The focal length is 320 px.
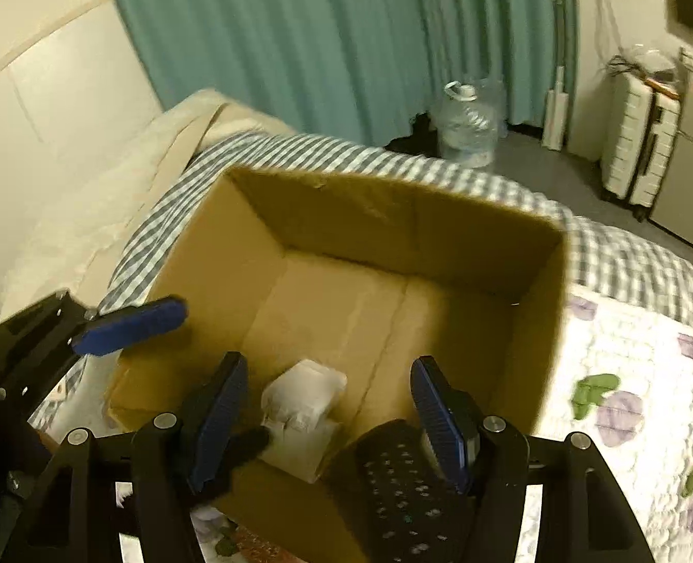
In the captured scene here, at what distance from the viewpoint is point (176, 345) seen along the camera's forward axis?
0.196 m

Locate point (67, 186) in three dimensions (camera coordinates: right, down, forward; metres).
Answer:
(-0.607, -0.208, 0.474)

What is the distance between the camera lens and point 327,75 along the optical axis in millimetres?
1093

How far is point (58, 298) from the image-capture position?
0.375ft

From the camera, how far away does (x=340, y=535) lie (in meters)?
0.121

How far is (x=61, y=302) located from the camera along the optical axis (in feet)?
0.372

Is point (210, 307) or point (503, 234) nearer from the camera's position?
point (503, 234)

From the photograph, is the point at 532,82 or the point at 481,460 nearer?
the point at 481,460

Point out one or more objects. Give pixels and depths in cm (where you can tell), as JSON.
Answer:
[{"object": "black remote", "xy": [408, 507], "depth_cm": 11.9}, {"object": "floral quilt", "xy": [641, 394]}]

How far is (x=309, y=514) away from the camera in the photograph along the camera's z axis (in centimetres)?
13.7

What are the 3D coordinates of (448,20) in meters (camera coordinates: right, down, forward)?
(0.610, -1.480, 1.303)

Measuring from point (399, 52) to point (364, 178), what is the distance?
1667 millimetres

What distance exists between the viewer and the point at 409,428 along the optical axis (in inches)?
7.56

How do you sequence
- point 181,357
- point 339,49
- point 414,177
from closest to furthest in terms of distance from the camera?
point 181,357, point 414,177, point 339,49

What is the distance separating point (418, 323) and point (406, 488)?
12.5 centimetres

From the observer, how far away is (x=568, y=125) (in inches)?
52.38

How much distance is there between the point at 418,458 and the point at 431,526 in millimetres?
53

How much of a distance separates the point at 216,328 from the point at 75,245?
404mm
